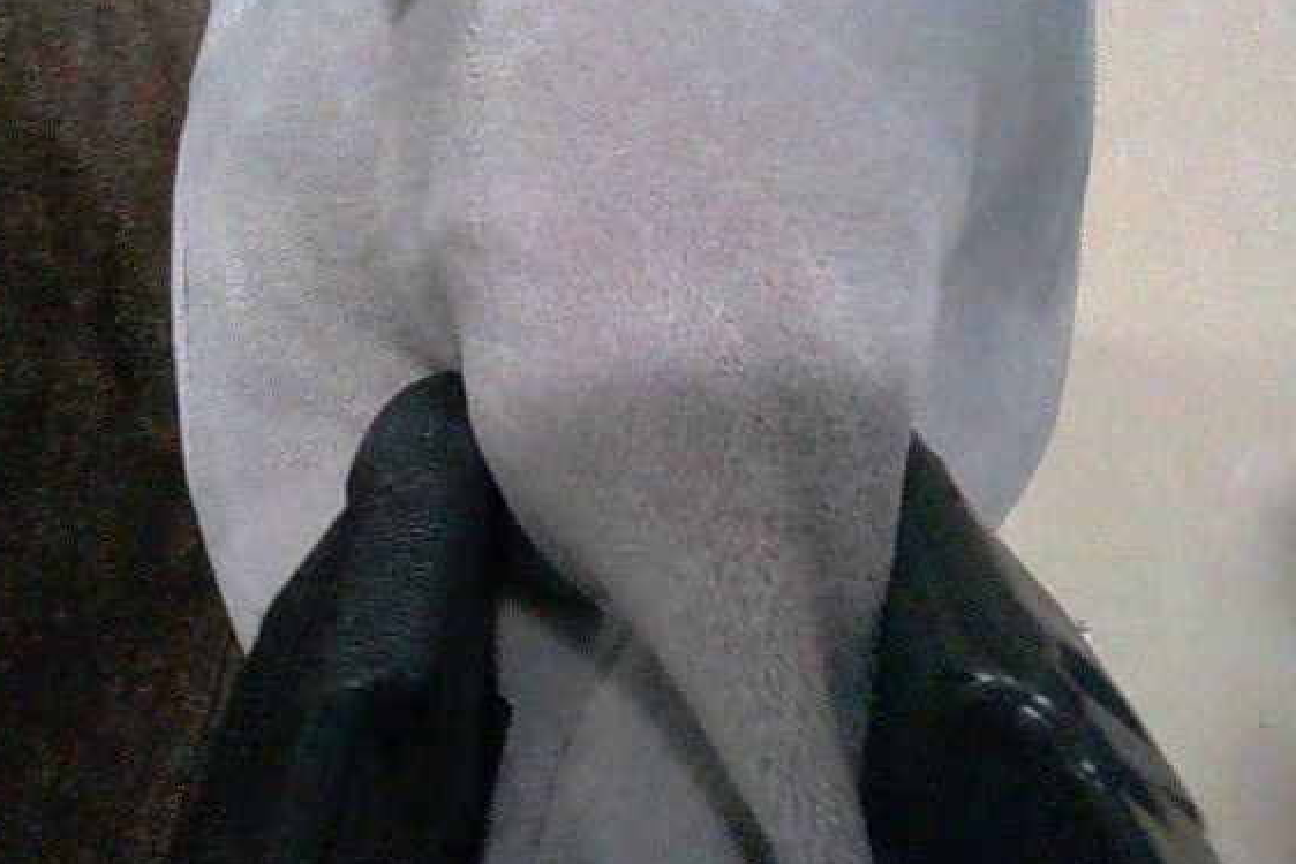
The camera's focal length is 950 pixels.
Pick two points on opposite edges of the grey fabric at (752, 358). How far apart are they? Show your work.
Actual size ≈ 12.5 cm
Edges: (178, 358), (1064, 358)
Size in pixels = 1064 − 178 = 886 px
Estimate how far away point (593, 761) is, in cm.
7.1
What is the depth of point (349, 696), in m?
0.060
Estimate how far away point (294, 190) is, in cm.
10.4
